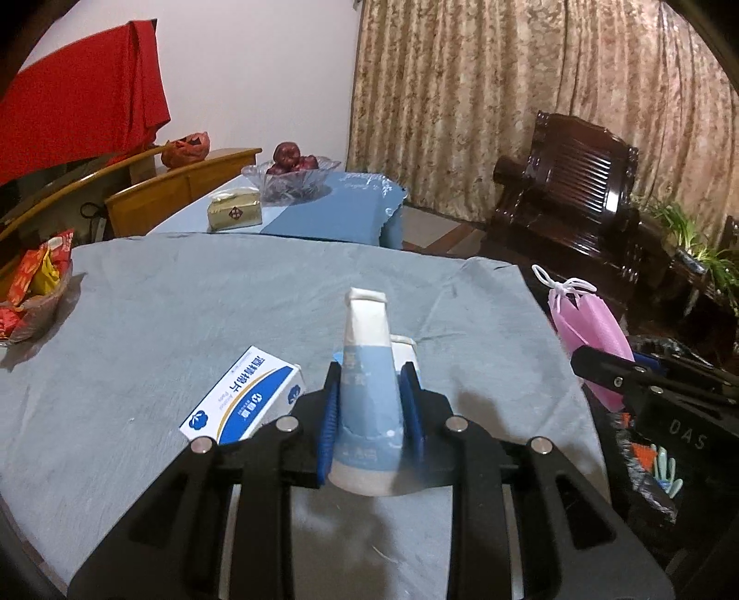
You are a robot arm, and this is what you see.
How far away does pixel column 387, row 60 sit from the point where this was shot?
1.69 m or so.
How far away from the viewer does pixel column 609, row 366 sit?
0.11 m from the camera.
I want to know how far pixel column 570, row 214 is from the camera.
It's 1.33 m away.
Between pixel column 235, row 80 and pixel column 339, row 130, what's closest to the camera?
That would be pixel column 235, row 80.
